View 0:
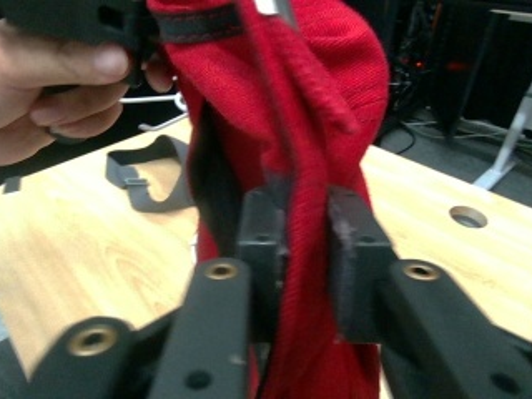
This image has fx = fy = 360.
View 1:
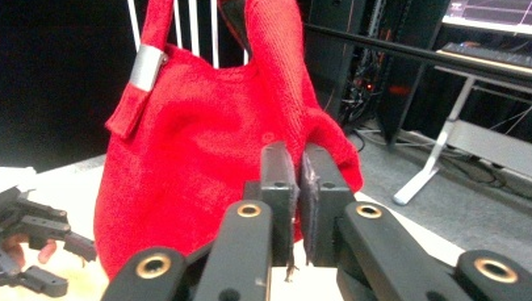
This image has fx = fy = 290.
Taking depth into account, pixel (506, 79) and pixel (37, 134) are 66.0 inches apart.
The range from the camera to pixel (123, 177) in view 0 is 22.2 inches.
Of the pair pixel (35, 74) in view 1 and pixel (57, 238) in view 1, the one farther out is pixel (35, 74) in view 1.
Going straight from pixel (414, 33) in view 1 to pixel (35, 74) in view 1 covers 72.5 inches.
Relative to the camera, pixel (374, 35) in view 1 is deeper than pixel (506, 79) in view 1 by 44.3 inches.
